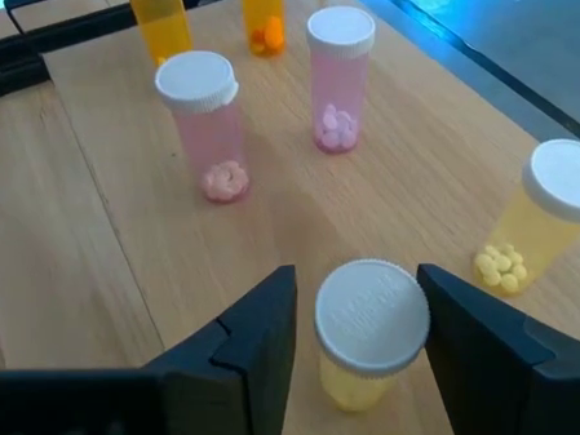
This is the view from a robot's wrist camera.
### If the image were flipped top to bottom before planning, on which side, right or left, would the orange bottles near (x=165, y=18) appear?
Left

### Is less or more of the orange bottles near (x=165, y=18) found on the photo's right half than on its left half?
Less

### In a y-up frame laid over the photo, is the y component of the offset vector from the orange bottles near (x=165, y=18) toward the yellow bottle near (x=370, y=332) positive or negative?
Negative

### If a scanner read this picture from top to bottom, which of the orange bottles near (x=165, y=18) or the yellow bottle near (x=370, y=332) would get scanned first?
The orange bottles

